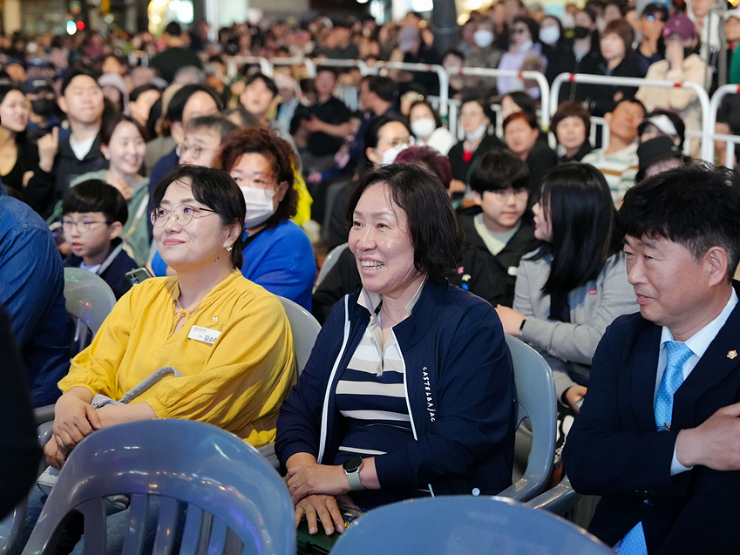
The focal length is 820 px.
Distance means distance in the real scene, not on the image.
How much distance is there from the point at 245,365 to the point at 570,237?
1239 millimetres

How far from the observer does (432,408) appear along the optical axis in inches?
77.2

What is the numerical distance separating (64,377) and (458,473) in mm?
1200

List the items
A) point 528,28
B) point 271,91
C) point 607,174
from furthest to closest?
point 528,28 > point 271,91 > point 607,174

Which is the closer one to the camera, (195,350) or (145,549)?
(145,549)

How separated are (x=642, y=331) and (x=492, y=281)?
54.7 inches

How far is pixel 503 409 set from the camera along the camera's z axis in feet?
6.45

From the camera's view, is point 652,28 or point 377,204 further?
point 652,28

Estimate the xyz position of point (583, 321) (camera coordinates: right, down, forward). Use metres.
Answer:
(0.74, 0.15, 2.82)

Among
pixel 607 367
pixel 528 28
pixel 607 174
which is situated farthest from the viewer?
pixel 528 28

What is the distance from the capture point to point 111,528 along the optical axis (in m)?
1.88

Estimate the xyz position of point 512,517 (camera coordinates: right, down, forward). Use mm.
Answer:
(202, 343, 1166)

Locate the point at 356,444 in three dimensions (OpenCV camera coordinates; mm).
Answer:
(-32, 417, 2052)

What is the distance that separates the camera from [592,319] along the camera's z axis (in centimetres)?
278

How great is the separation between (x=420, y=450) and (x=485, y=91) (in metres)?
6.42

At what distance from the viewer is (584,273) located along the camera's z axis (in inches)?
110

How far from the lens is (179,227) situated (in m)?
2.26

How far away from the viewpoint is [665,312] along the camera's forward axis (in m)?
1.70

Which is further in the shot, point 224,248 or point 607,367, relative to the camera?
point 224,248

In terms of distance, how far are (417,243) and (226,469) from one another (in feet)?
2.65

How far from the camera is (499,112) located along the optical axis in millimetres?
6967

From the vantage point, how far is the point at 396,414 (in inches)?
79.2

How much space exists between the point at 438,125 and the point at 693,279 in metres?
4.72
